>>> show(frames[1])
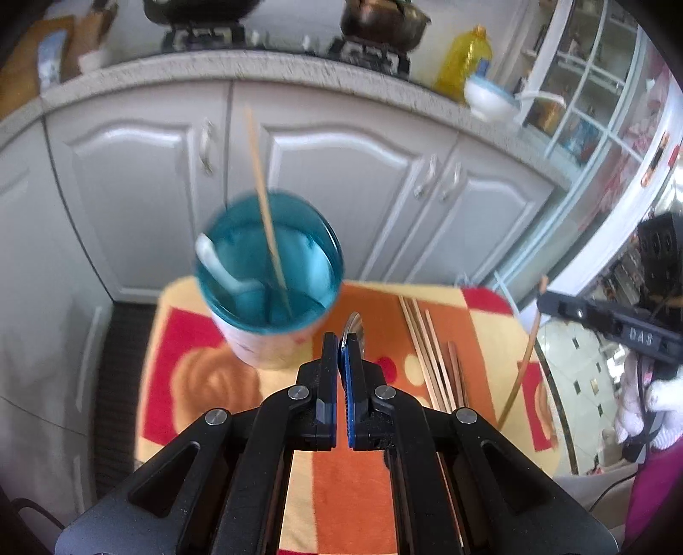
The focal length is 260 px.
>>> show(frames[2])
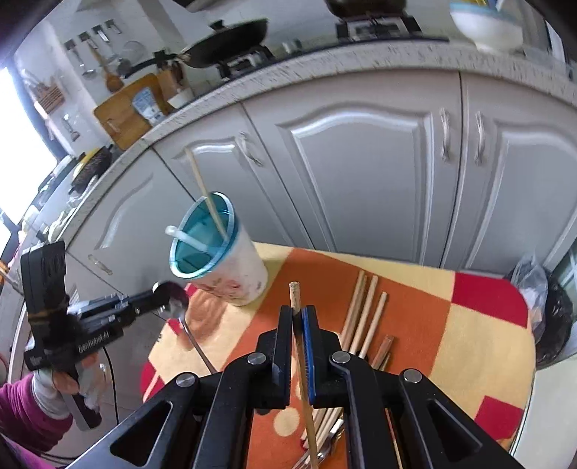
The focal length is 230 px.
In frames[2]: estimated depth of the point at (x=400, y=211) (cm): 52.2
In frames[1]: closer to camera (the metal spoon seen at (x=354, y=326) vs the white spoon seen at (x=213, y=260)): metal spoon
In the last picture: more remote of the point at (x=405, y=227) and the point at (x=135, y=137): point at (x=135, y=137)
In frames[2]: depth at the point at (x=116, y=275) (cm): 60.9
